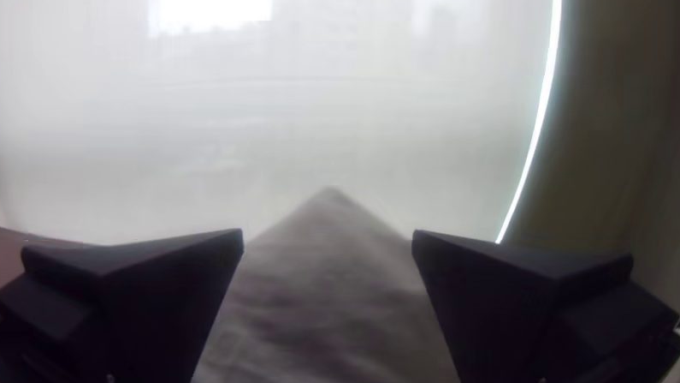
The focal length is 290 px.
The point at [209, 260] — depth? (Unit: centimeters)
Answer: 8.0 centimeters, roughly.
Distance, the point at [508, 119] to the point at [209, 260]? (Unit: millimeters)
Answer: 581 millimeters or so.
